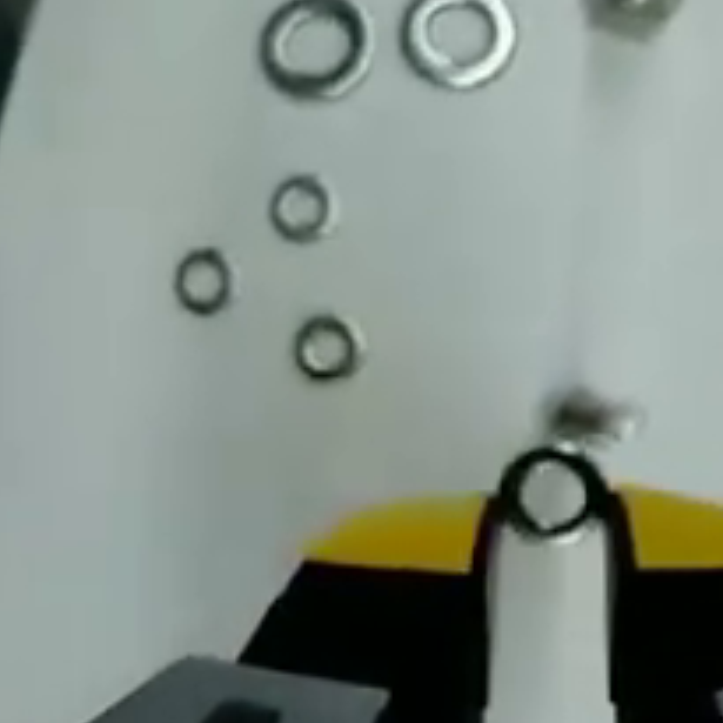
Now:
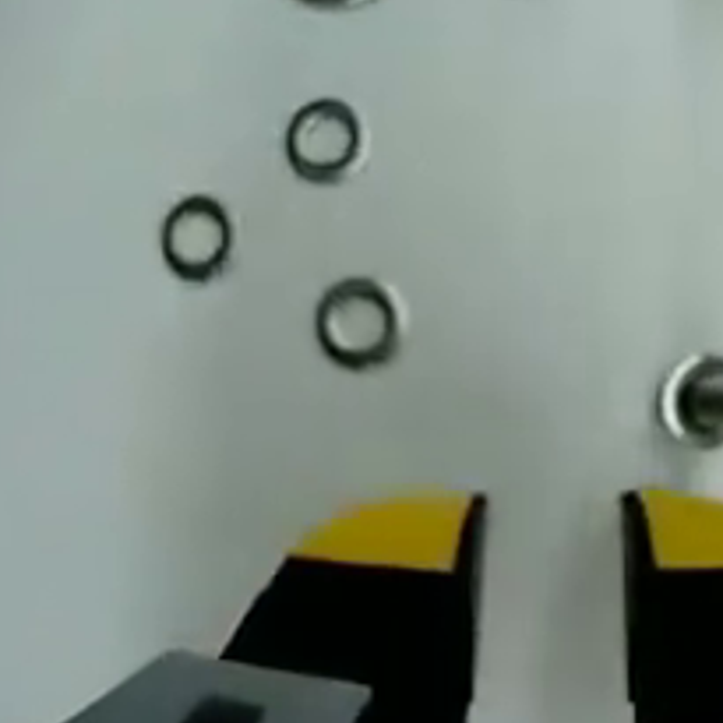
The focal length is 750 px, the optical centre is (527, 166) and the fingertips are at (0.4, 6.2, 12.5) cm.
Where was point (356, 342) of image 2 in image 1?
[325, 363]
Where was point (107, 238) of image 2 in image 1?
[127, 283]
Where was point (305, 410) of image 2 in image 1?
[288, 416]
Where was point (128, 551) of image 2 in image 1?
[150, 532]
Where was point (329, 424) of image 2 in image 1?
[307, 427]
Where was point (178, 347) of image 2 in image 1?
[188, 370]
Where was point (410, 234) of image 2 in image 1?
[372, 284]
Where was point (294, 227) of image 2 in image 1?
[279, 276]
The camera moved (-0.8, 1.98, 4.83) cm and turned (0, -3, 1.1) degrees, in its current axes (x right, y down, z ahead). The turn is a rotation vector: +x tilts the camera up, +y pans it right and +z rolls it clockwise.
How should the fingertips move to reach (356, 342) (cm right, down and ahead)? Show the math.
In image 1: (325, 363)
Lens distortion: too large to triangulate
Depth ≈ 15.1 cm
Right of the camera ≈ -3.6 cm
Down from the camera ≈ 3.7 cm
From the fingertips = (right, down, depth) - fingertips = (-3.6, 3.7, 15.1) - (0.4, 6.2, 12.5) = (-4.0, -2.5, 2.6) cm
Would the fingertips close on that exact spot? no
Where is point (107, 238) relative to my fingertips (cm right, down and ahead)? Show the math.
In image 1: (127, 283)
Lens distortion: large, but it mostly cancels out here
With the camera's turn undone = (127, 283) rotated by (0, 3, -1.1) degrees = (178, 287)
Disparity in x = 178 - 107 = 71 px
Pixels from centre = 178 - 527 = -349 px
Depth = (focal length · move right - pixels from centre · move ahead) / disparity = (750 · (-0.8) - (-349) · 4.83) / 71 = (-600 - (-1685.67)) / 71 = 1085.67 / 71 = 15.3 cm
Right of the camera ≈ -9.6 cm
Down from the camera ≈ 1.7 cm
From the fingertips = (right, down, depth) - fingertips = (-9.6, 1.7, 15.3) - (0.4, 6.2, 12.5) = (-10.0, -4.5, 2.8) cm
Would the fingertips close on that exact spot? no
